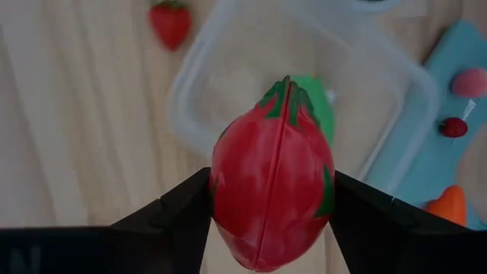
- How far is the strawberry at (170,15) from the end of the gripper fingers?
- 14.4 cm
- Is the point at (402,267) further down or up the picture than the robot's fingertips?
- down
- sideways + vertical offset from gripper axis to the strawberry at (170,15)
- left: 6.5 cm; up: 7.9 cm
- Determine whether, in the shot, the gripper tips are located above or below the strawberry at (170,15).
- below
